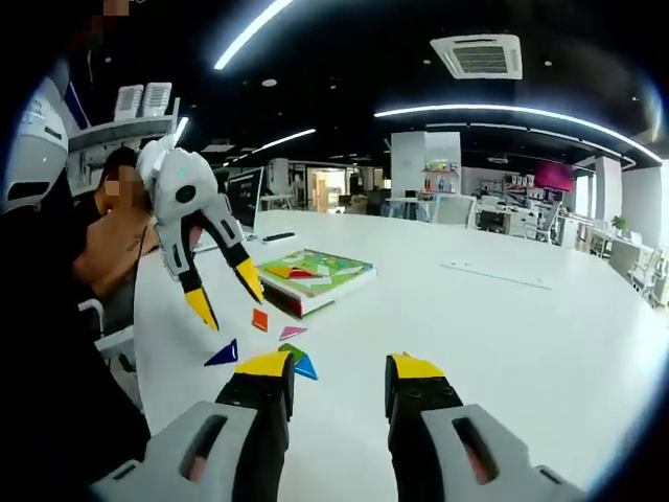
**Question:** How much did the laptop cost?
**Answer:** I can't tell from the photo.

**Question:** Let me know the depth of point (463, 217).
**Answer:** 196.0 centimeters

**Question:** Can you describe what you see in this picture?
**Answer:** A white table in a large office holds a colourful box, a laptop and several small coloured geometric pieces, with one gripper's yellow-tipped jaws in the foreground and another gripper at the left beside a person.

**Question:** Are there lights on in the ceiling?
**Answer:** Yes, long strip lights are glowing overhead.

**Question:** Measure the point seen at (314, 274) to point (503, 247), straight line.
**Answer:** 66.2 centimeters

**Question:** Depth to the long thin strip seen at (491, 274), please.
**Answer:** 41.6 centimeters

